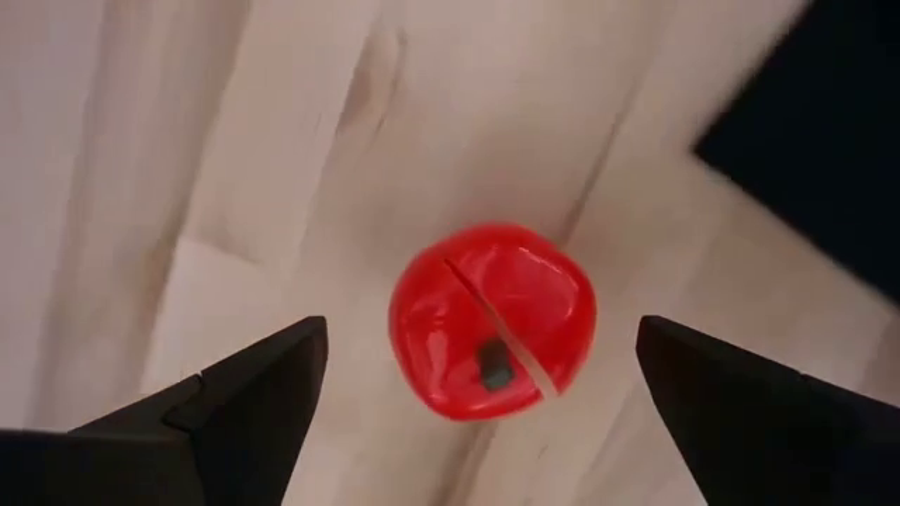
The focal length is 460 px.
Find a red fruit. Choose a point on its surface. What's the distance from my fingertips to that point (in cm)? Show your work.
Where the fingertips would meet: at (490, 335), depth ≈ 10.9 cm
Red fruit: at (492, 301), depth ≈ 12.4 cm
Ahead = object depth - fingertip depth = 12.4 - 10.9 = 1.5 cm
Right of the fingertips ≈ 0.2 cm
Down from the fingertips ≈ -0.7 cm
Distance = sqrt(ahead^2 + right^2 + down^2) = sqrt(1.5^2 + 0.2^2 + (-0.7)^2) = 1.7 cm
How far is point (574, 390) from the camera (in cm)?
18.6
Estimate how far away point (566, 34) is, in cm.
15.4
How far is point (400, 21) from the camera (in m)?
0.158
